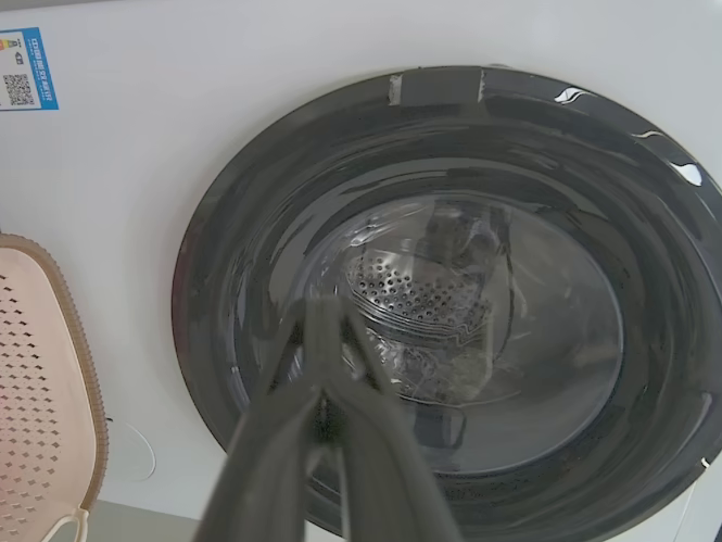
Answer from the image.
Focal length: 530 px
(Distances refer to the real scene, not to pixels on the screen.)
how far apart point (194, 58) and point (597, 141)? Around 302 mm, point to point.
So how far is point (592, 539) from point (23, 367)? I'd say 560 mm.
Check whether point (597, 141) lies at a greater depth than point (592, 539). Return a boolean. False
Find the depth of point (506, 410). Around 519 mm.
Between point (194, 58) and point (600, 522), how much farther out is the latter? My estimate is 88 mm.
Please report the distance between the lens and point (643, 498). The camera is 479 mm from point (643, 498).
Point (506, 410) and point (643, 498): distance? Around 135 mm, point to point.
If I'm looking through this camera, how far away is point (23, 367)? Close to 491 mm.
